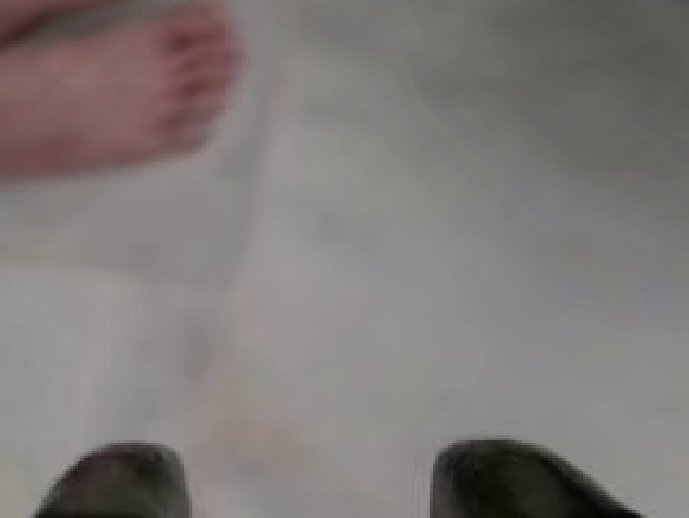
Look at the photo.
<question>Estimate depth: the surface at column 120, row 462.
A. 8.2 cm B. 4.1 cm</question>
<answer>A. 8.2 cm</answer>
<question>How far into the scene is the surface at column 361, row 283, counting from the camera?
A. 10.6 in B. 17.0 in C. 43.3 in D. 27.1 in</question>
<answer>D. 27.1 in</answer>
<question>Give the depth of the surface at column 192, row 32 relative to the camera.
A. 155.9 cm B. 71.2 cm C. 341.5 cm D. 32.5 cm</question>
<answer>B. 71.2 cm</answer>
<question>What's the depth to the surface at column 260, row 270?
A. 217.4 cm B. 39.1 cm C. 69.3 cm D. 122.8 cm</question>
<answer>C. 69.3 cm</answer>
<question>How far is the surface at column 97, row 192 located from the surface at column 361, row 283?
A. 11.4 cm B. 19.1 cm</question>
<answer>B. 19.1 cm</answer>
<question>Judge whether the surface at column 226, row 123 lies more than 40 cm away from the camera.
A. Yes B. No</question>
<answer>A. Yes</answer>
